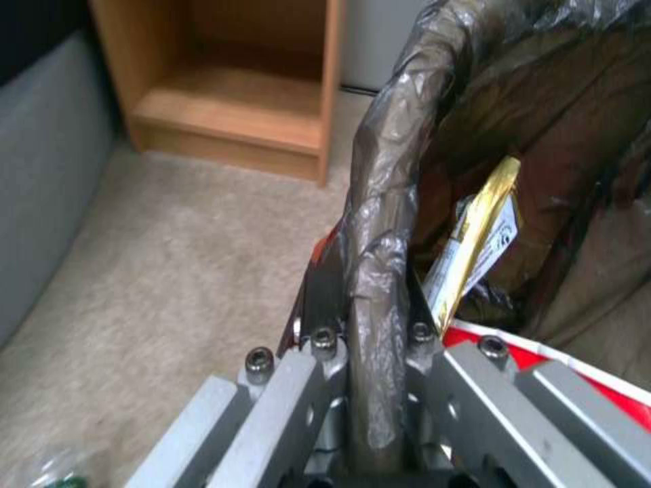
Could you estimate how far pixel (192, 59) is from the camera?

81.2 centimetres

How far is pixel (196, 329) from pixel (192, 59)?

54.9 centimetres

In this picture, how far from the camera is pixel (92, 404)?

43.2 centimetres

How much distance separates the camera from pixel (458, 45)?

12.9 centimetres

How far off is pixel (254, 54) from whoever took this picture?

85.9 centimetres

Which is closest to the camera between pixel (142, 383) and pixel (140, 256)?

pixel (142, 383)

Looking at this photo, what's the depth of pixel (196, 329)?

50.6 centimetres

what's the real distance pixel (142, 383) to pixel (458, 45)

48.6 centimetres

